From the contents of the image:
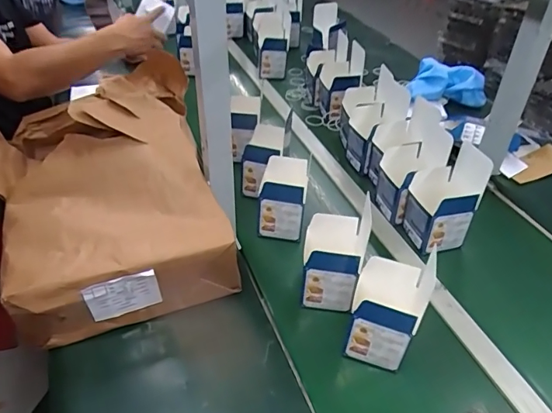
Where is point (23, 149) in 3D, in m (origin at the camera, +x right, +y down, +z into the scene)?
(-0.521, -0.117, 0.931)

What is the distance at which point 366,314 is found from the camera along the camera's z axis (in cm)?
58.0

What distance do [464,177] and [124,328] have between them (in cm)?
59.3

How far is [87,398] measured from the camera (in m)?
0.630

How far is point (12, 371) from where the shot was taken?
139.4cm

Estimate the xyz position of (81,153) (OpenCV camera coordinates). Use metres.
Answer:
(-0.331, -0.091, 0.768)

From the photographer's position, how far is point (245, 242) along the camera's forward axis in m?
0.874

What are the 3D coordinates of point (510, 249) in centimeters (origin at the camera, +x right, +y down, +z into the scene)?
(41.6, 7.7, 82.0)

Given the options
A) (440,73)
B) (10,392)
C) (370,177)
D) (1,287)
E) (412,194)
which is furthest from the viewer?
(10,392)

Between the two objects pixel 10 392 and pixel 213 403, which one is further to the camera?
pixel 10 392

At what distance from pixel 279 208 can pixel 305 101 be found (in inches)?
19.34

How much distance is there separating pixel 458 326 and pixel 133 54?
0.843 m

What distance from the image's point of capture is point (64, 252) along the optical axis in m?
0.629

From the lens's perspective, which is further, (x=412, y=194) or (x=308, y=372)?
(x=412, y=194)

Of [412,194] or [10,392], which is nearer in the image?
[412,194]

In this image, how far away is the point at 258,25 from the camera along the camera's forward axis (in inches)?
52.97

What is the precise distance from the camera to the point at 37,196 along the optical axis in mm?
732

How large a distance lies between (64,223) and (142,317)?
0.185 m

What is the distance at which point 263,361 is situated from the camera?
2.046 ft

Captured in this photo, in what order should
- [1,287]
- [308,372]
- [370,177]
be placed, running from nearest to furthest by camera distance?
[1,287]
[308,372]
[370,177]

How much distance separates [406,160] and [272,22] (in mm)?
703

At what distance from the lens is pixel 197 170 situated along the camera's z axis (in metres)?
0.752

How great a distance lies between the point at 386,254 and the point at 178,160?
1.180 ft
